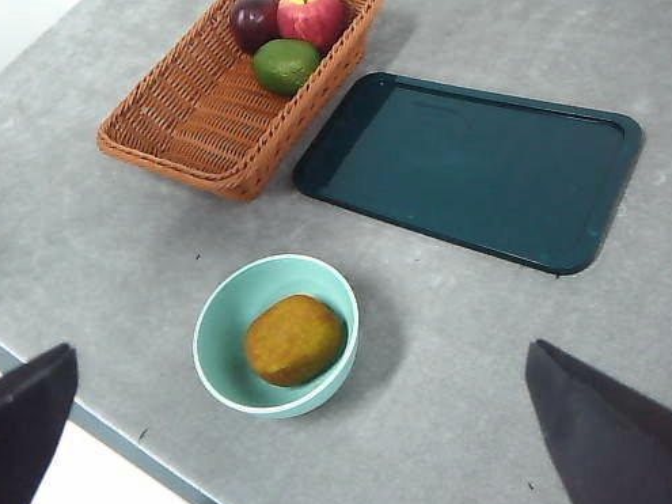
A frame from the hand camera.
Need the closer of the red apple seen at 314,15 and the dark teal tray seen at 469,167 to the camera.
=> The nearer one is the dark teal tray.
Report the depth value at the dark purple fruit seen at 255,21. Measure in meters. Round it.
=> It's roughly 0.64 meters from the lens.
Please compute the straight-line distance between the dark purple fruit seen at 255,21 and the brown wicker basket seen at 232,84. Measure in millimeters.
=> Close to 74 millimeters.
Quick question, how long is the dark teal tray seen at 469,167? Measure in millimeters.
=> Looks like 268 millimeters.
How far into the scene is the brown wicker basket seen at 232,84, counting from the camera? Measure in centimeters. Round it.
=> Around 67 centimeters.
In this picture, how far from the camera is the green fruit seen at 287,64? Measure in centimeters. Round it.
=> It's roughly 59 centimeters from the lens.
